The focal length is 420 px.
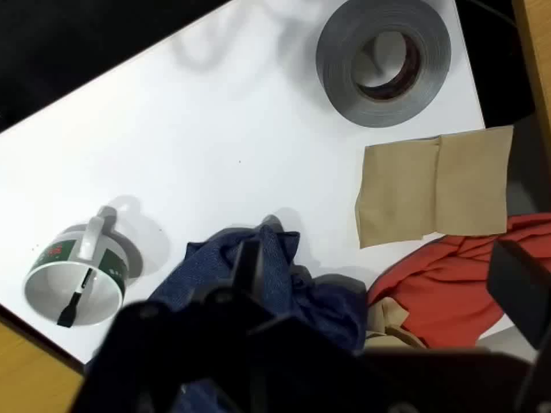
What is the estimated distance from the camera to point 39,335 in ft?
2.388

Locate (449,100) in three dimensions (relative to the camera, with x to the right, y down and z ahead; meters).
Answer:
(0.235, -0.143, 0.558)

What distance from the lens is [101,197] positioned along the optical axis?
58.1 centimetres

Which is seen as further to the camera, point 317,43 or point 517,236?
point 517,236

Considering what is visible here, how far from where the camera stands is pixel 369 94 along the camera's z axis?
518 mm

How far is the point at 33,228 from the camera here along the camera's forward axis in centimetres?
59.6

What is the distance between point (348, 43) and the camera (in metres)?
0.454

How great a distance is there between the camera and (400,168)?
0.612 m

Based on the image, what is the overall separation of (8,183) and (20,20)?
833 millimetres

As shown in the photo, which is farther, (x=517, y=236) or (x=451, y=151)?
(x=517, y=236)

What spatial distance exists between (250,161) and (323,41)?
0.184 meters

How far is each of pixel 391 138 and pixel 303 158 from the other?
0.413 feet

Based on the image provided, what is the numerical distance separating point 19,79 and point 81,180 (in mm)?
896

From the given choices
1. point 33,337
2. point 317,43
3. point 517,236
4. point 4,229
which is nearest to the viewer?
point 317,43

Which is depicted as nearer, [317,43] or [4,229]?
[317,43]

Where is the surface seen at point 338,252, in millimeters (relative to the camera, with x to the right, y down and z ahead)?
(105, 76, 688)

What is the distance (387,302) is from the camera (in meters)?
0.691

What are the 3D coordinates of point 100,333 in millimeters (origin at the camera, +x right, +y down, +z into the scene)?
(-296, 216, 730)

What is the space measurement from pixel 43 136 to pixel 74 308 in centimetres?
23.9

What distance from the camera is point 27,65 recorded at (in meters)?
1.225

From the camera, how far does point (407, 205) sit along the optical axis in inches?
25.52

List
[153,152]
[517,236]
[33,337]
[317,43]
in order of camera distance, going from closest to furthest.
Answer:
[317,43], [153,152], [517,236], [33,337]

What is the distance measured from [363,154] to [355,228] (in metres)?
0.132
